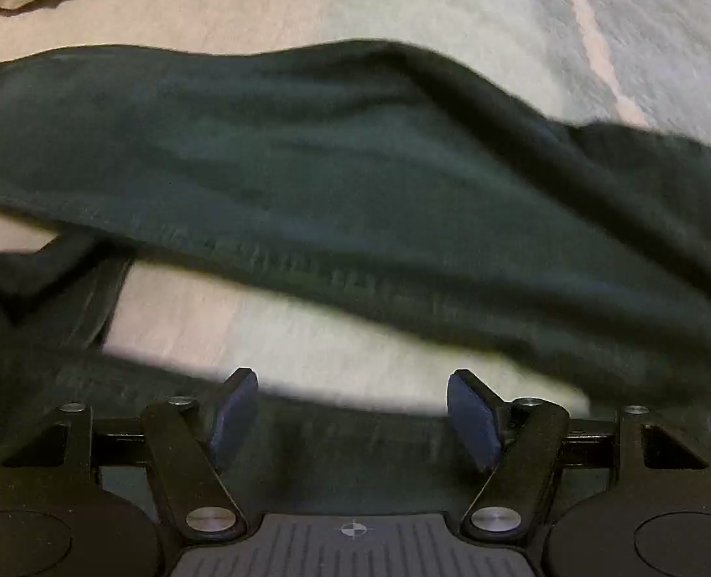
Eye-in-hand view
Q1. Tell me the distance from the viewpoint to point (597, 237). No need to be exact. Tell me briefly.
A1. The depth is 26 cm.

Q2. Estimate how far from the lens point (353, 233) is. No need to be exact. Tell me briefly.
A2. 27 cm from the camera.

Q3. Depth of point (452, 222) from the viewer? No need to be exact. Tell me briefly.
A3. The depth is 27 cm.

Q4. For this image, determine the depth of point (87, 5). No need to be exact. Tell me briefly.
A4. 47 cm.

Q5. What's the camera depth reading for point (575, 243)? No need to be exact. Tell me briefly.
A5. Maybe 26 cm.

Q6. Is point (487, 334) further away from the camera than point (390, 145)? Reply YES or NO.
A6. NO

